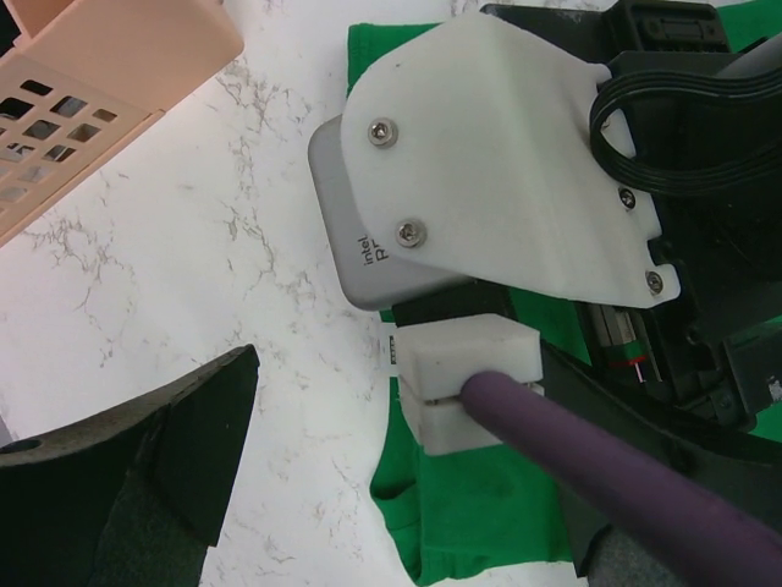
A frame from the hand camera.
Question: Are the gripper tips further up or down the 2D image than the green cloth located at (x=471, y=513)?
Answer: Up

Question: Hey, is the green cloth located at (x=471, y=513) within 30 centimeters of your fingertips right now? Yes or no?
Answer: Yes

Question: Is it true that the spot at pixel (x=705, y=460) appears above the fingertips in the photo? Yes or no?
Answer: No

